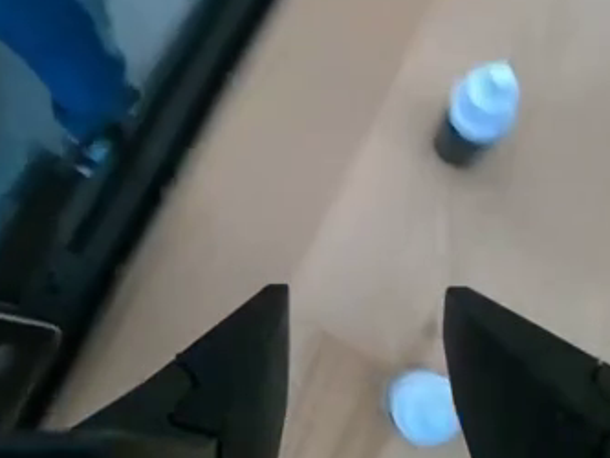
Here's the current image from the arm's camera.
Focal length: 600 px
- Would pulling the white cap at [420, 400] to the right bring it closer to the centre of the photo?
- No
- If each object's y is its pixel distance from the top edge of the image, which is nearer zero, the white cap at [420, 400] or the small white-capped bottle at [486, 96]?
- The small white-capped bottle
